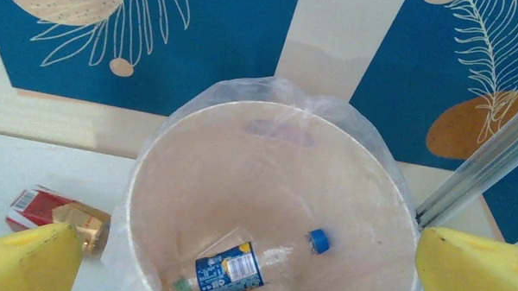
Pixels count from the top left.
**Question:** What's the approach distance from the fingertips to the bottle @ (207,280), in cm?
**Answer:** 21.4 centimetres

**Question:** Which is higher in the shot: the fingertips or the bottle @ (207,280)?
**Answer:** the fingertips

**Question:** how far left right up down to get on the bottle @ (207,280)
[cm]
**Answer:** 4.8 centimetres left and 29.2 centimetres down

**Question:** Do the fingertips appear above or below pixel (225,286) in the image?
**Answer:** above

